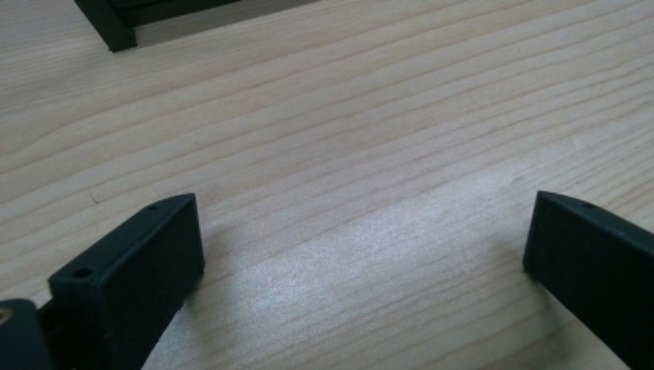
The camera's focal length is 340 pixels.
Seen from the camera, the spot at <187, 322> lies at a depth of 3.7 inches.
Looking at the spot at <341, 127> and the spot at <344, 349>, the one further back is the spot at <341, 127>.
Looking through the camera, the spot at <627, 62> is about 5.2 inches away.
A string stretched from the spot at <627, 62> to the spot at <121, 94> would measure 7.9 inches.
